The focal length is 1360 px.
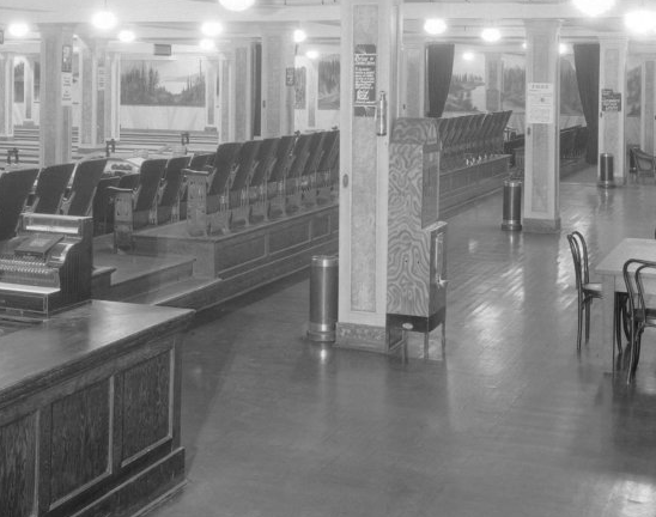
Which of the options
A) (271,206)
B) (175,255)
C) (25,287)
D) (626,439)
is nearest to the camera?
(25,287)

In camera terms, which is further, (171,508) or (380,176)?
(380,176)

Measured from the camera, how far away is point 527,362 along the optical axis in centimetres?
920

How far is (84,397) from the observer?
17.4 feet

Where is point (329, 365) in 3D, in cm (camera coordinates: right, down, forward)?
(1, 71, 897)

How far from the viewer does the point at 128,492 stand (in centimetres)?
565

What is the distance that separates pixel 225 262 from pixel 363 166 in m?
2.36

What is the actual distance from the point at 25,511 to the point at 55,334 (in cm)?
89

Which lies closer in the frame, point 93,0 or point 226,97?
point 93,0

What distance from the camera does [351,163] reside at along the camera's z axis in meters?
9.55

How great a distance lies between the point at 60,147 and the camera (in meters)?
19.2

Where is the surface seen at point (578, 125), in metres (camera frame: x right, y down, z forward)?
(5.77, -3.08, 31.99)

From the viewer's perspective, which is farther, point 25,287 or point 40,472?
point 25,287

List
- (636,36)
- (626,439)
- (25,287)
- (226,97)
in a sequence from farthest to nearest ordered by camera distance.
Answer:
(226,97)
(636,36)
(626,439)
(25,287)

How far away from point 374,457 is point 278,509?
1.01 meters

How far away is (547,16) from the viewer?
631 inches

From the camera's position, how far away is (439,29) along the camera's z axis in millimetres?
18707

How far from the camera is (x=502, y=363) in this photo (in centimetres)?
918

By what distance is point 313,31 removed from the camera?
864 inches

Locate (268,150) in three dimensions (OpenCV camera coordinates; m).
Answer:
(-0.58, -1.06, 13.28)

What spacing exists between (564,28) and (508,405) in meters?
13.0

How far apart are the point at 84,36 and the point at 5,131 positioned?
8955 mm

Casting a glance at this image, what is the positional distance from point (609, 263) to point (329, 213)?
19.8ft
